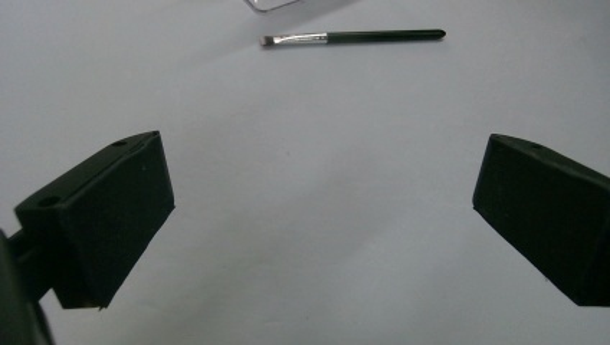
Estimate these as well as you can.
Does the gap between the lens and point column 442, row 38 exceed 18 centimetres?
Yep.
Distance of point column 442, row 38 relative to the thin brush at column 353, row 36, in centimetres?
8.0 centimetres.
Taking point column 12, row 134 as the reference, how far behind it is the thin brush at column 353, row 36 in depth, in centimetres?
7.2 centimetres.
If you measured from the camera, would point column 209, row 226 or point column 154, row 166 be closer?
Point column 154, row 166.
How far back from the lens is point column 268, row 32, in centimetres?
23.4 centimetres.
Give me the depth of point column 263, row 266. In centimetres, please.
15.1 centimetres.
